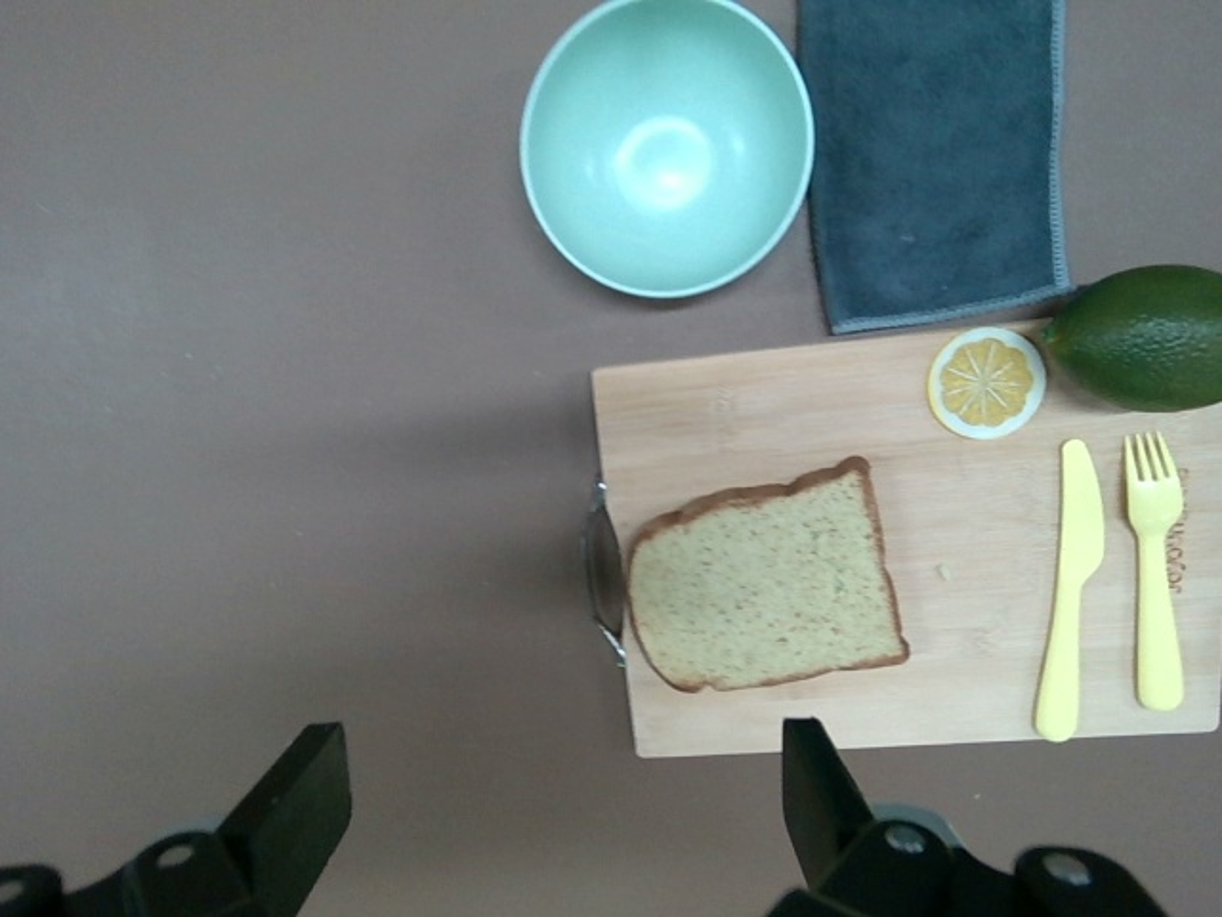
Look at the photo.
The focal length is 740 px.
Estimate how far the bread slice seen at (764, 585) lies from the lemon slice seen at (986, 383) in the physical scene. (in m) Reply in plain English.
Roughly 0.156 m.
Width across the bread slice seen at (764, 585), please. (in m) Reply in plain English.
About 0.139 m.
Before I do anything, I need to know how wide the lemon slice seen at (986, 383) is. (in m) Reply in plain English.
Somewhere near 0.059 m.
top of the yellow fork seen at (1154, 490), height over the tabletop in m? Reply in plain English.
Its top is 0.019 m up.
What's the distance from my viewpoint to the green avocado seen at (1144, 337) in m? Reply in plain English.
The camera is 0.318 m from the green avocado seen at (1144, 337).
